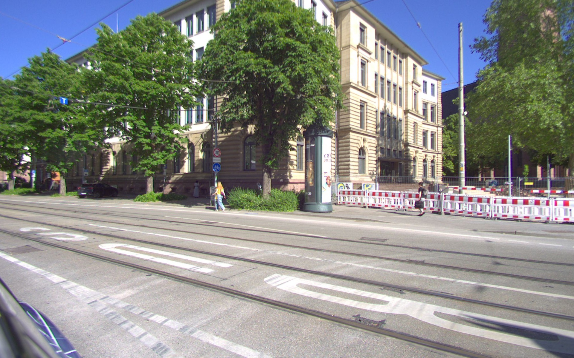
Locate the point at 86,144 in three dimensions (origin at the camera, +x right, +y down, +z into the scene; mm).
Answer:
(-22804, -3818, 34670)

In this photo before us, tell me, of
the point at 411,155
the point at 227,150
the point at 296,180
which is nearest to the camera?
the point at 296,180

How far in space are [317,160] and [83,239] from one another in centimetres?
1090

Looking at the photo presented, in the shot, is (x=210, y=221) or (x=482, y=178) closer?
(x=210, y=221)

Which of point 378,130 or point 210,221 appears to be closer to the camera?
point 210,221

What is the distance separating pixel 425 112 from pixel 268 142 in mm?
40632

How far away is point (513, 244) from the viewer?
7577 millimetres

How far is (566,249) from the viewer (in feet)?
22.8

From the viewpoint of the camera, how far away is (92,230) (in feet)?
31.4

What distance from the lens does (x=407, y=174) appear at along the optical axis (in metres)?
40.5

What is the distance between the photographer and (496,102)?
23.7m

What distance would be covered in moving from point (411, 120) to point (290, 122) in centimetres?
3136

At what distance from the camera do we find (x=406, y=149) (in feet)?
133

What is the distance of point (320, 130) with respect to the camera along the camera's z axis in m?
15.7

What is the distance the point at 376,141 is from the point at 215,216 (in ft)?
87.1

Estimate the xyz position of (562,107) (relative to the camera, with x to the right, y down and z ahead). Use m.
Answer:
(20.01, -4.91, 21.32)

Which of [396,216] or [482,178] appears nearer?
[396,216]

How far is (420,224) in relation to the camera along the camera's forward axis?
1203 centimetres

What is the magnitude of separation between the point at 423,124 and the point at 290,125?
129 ft

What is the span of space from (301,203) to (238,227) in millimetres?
7982

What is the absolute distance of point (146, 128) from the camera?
80.1ft

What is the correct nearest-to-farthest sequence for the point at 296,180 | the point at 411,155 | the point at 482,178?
the point at 296,180, the point at 411,155, the point at 482,178

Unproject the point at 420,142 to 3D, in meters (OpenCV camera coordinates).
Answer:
(20.50, -5.07, 44.19)
